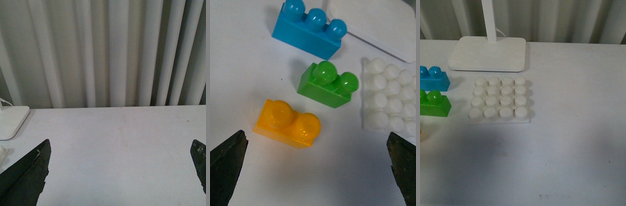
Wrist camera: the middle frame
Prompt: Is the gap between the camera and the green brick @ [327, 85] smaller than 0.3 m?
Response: yes

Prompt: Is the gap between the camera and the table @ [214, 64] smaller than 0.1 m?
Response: no

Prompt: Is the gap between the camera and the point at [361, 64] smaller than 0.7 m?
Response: yes

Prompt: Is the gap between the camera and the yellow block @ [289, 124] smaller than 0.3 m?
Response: yes

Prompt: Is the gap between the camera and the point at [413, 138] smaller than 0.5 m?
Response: yes

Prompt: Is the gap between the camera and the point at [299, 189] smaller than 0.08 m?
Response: no

